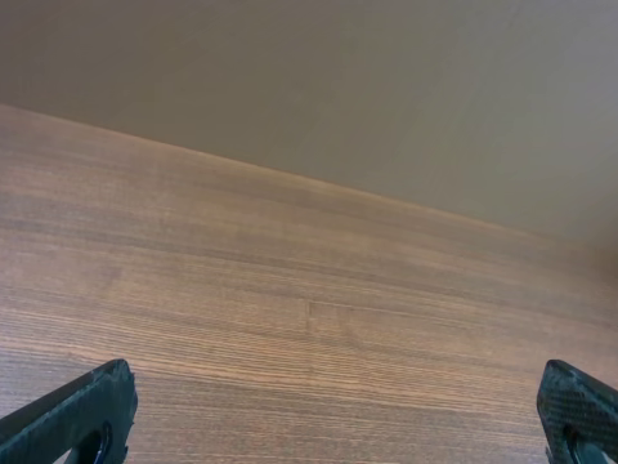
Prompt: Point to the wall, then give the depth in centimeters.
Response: x=443, y=90, 56.8 centimeters

